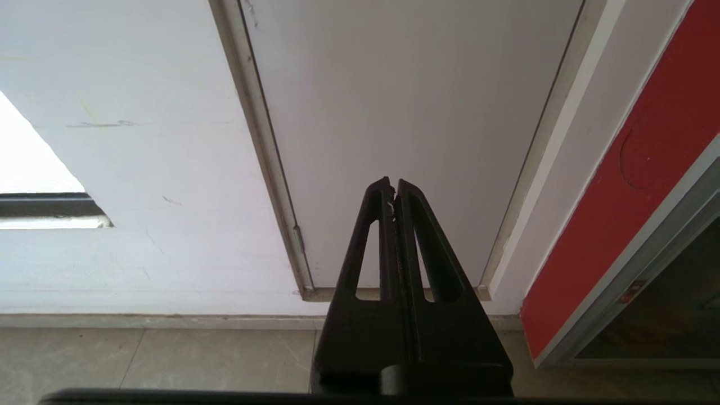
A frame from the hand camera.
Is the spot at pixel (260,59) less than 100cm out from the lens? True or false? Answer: True.
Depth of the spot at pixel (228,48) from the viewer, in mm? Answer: 568mm.
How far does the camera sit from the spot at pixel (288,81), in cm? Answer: 62.8cm.
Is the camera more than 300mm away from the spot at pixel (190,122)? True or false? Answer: True.
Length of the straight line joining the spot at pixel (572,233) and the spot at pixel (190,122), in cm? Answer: 79.8cm.
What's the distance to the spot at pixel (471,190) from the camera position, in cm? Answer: 80.3cm.
